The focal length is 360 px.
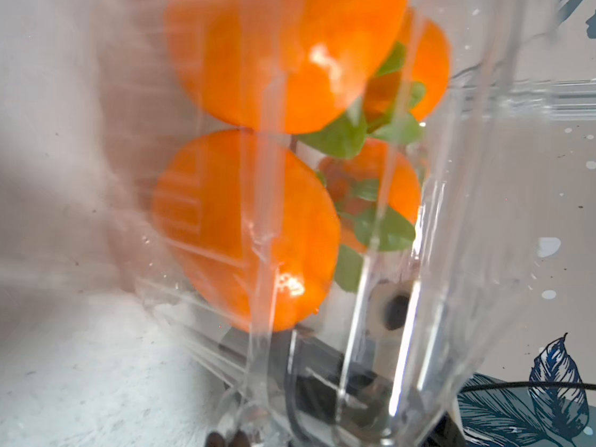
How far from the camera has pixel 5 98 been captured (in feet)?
0.229

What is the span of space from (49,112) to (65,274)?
41 mm

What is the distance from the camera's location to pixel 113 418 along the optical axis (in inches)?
4.50

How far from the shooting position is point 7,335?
0.249ft

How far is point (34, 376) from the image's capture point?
0.084 meters

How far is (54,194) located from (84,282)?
0.088ft

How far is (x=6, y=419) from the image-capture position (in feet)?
0.255

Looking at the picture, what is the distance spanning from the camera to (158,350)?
0.438 ft

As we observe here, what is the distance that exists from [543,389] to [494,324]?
0.320ft

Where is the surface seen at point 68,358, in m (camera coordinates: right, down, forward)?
(-0.068, 0.038, 0.094)

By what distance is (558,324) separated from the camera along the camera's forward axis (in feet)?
1.990

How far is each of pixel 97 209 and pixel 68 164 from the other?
0.016 metres

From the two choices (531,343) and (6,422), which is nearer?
(6,422)

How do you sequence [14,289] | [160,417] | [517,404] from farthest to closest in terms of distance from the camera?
[517,404] > [160,417] > [14,289]

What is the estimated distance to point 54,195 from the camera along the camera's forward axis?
0.084 metres

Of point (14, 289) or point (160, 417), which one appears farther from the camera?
point (160, 417)

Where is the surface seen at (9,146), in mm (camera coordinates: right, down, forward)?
(-66, -17, 72)

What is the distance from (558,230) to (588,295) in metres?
0.095

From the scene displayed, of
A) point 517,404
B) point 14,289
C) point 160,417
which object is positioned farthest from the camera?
point 517,404

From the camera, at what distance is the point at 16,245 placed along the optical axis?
0.076 m

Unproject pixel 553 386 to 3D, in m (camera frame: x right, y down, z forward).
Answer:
(0.352, 0.219, 0.589)
